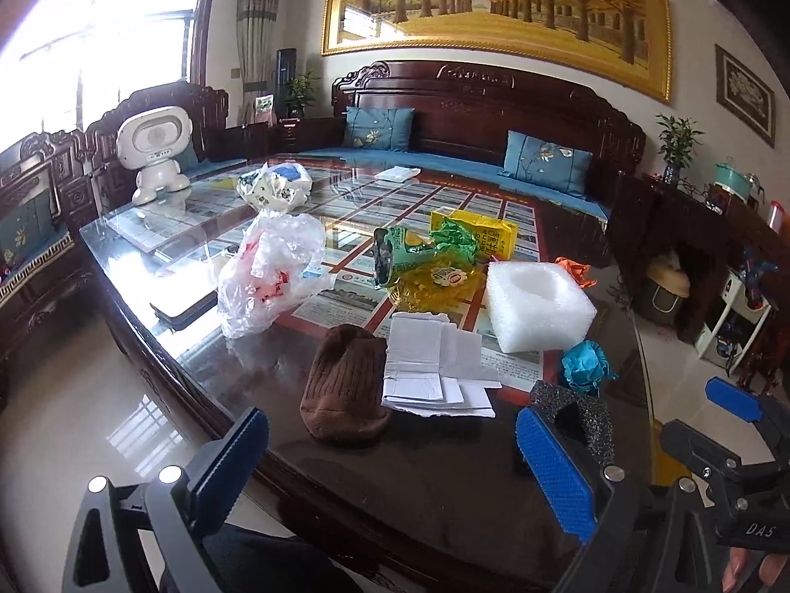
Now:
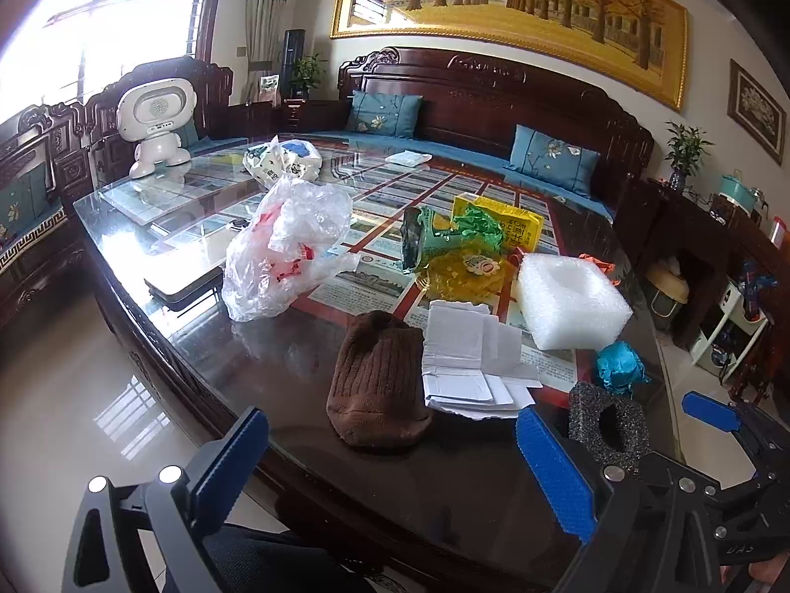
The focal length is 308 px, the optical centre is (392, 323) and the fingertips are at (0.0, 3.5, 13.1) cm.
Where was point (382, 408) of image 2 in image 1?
[343, 408]
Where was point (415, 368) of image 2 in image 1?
[378, 373]
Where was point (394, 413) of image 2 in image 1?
[354, 412]
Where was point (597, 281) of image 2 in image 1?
[563, 284]
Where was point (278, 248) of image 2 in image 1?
[259, 274]
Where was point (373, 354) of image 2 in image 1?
[340, 362]
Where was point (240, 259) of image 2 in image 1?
[230, 283]
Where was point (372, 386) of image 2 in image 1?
[336, 389]
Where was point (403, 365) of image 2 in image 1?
[366, 371]
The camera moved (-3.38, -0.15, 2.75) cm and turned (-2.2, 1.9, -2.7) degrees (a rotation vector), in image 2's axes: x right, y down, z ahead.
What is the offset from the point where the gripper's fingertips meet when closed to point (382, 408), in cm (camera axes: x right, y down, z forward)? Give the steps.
Same point in image 1: (343, 408)
Lens distortion: small
Corrected for the turn = (343, 408) rotated by (2.2, -1.9, 2.7) degrees = (329, 393)
Parallax in x = 329 - 382 = -53 px
Pixels from centre = 329 - 392 = -63 px
Depth = (focal length * move right - pixels from centre * move ahead) / parallax = (308 * (-3.38) - (-63) * 2.75) / (-53) = (-1041.04 - (-173.25)) / (-53) = -867.79 / (-53) = 16.4 cm
Right of the camera ≈ -0.6 cm
Down from the camera ≈ 4.7 cm
Offset = (right, down, depth) - fingertips = (-0.6, 4.7, 16.4) - (0.0, 3.5, 13.1) = (-0.6, 1.2, 3.3) cm
Between the fingers? no
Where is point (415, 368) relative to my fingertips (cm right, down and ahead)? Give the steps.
Same point in image 1: (378, 373)
Lens distortion: small
Corrected for the turn = (378, 373) rotated by (2.2, -1.9, 2.7) degrees = (366, 360)
Parallax in x = 366 - 415 = -49 px
Pixels from centre = 366 - 392 = -26 px
Depth = (focal length * move right - pixels from centre * move ahead) / parallax = (308 * (-3.38) - (-26) * 2.75) / (-49) = (-1041.04 - (-71.5)) / (-49) = -969.54 / (-49) = 19.8 cm
Right of the camera = (x - centre x) * depth / focal length = (415 - 392) * 19.8 / 308 = 1.5 cm
Down from the camera = (y - centre y) * depth / focal length = (368 - 323) * 19.8 / 308 = 2.9 cm
Offset = (right, down, depth) - fingertips = (1.5, 2.9, 19.8) - (0.0, 3.5, 13.1) = (1.5, -0.6, 6.7) cm
Between the fingers? no
